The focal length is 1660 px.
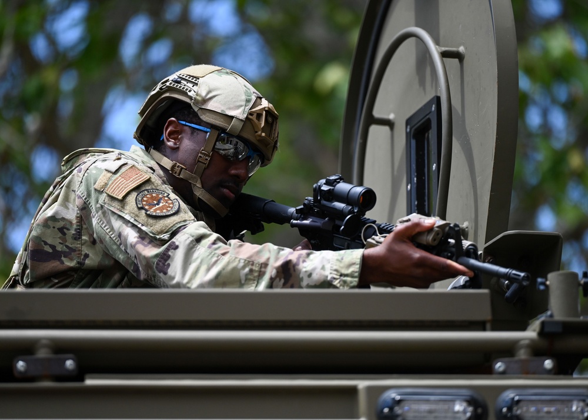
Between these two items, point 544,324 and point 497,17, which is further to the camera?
point 497,17

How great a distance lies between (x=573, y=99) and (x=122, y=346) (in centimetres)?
1614

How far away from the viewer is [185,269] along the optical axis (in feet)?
17.7

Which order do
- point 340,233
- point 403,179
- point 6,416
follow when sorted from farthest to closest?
point 403,179 → point 340,233 → point 6,416

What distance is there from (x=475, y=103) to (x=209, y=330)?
2465 mm

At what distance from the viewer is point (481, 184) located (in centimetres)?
615

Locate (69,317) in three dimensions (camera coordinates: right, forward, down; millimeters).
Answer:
(-574, 4238, 275)

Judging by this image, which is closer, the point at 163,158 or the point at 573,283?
the point at 573,283

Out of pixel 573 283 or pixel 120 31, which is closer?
pixel 573 283

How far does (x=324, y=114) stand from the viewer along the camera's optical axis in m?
22.7

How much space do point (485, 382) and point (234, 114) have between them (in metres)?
3.44

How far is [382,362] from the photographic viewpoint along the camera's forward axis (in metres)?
4.19

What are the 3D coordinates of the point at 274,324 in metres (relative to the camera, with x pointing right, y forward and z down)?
(-0.05, 4.25, 0.29)

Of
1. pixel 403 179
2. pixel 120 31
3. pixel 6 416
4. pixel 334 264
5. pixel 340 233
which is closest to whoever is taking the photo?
pixel 6 416

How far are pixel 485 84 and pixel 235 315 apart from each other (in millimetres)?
2290

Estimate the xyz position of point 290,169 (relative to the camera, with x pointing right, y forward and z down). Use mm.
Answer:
(-67, 29312, -721)

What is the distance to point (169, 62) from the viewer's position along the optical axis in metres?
24.0

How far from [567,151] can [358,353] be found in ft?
47.7

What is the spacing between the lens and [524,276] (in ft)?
15.4

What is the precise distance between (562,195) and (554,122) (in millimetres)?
1849

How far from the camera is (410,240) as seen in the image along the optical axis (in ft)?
17.5

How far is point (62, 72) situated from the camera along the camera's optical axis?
20.2 m

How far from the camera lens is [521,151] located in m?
20.5
